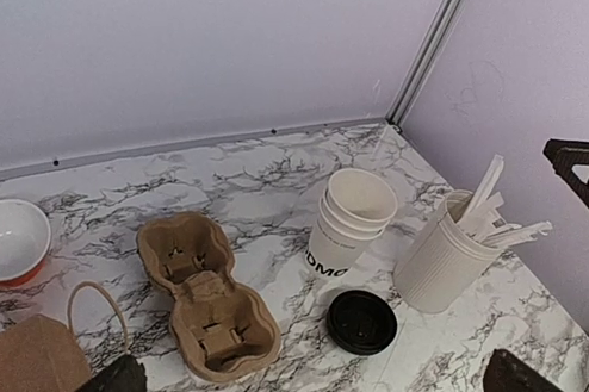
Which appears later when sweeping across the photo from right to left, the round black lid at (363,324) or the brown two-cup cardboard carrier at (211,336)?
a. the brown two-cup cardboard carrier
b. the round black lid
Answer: a
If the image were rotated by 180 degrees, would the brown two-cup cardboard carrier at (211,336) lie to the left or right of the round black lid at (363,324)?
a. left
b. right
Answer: b
